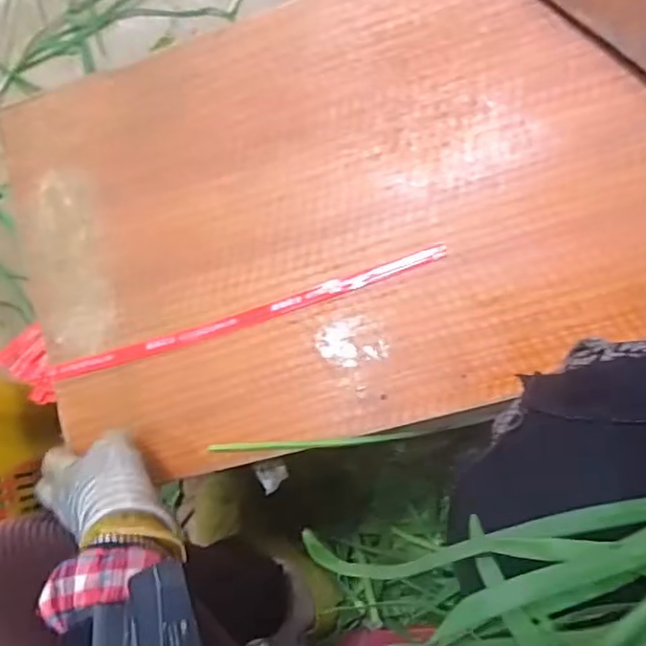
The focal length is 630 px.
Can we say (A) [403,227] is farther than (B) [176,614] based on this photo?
Yes

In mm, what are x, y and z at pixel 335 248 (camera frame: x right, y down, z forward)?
(11, -58, 508)

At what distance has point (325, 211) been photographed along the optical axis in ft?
1.678

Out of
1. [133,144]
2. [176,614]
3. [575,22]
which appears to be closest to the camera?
[176,614]

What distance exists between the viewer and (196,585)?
0.644 m

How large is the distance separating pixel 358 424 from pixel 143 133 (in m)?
0.301

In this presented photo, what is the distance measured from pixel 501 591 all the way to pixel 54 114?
0.523m

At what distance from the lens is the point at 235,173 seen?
20.96 inches

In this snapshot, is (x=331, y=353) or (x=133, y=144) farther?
(x=133, y=144)

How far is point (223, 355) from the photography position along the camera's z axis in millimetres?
518

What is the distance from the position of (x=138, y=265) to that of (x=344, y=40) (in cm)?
24.7

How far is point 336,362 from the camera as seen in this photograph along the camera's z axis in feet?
1.639

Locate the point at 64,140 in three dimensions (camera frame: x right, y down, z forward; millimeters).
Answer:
(-218, -154, 569)

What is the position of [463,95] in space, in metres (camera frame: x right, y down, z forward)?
(0.109, -0.174, 0.494)

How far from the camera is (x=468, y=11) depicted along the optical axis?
0.503m

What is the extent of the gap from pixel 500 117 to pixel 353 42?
13.1 centimetres

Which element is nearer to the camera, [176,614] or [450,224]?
[176,614]

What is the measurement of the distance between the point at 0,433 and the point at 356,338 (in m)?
0.369

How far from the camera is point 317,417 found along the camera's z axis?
500mm

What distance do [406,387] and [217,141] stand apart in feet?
0.833

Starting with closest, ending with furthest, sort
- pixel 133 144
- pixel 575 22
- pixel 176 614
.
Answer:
pixel 176 614, pixel 575 22, pixel 133 144

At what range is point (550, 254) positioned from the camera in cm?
46.7

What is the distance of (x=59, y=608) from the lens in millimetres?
376
